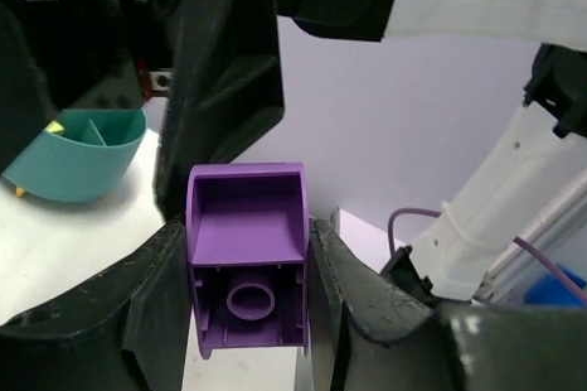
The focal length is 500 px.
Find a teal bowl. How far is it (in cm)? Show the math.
Pixel: (74, 167)
Opposite edges: (62, 132), (115, 186)
Size in the image = sqrt((115 - 62)^2 + (186 - 132)^2) = 76 px
True size ≈ 7.7 cm
Distance = focal length * true size / size in the image = 500 * 7.7 / 76 = 50.7 cm
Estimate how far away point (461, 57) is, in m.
0.679
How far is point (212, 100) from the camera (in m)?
0.161
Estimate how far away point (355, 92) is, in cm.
71.9
